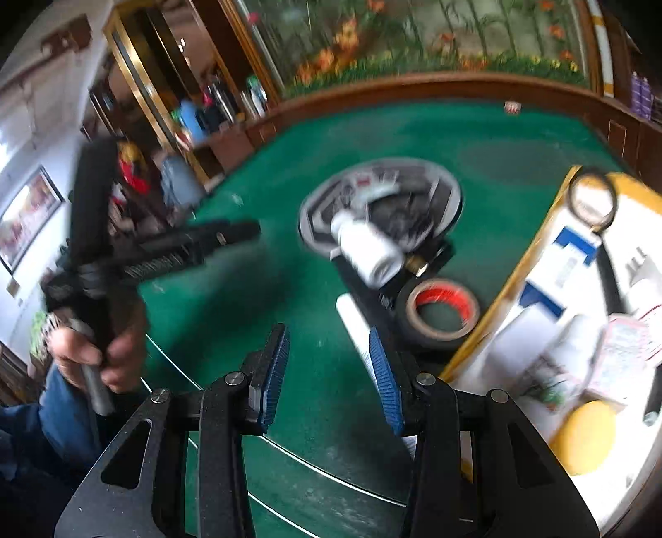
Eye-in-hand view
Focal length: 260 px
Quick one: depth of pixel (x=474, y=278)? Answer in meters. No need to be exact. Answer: Roughly 0.18 meters from the viewpoint.
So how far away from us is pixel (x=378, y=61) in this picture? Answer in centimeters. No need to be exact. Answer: I'd estimate 95 centimeters.
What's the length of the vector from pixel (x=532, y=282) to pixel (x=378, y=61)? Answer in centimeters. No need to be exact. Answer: 137 centimeters
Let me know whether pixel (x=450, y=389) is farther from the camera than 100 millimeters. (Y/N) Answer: N.
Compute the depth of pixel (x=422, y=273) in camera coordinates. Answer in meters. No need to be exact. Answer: Around 0.18 meters.
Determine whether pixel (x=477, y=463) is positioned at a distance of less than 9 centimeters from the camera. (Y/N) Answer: Y.
